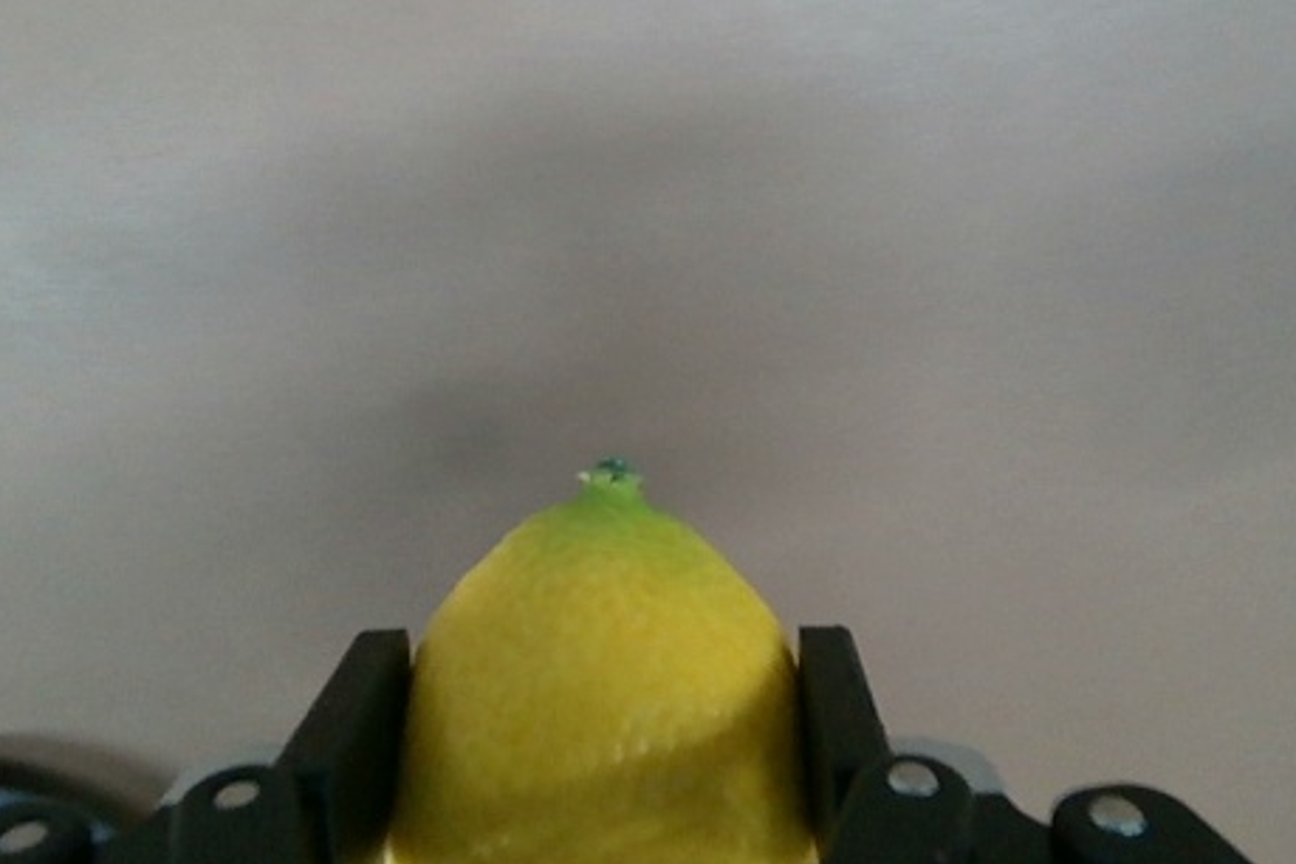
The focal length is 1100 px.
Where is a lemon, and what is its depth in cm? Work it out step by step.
Pixel: (602, 727)
Opposite edges: (410, 703), (794, 703)
Span in the image = 794 - 410 = 384 px
True span ≈ 5.0 cm
Distance from the camera = focal length * true span / span in the image = 1100 * 5.0 / 384 = 14.3 cm
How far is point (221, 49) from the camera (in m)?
0.313
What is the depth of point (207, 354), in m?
0.333
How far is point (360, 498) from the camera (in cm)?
33.8
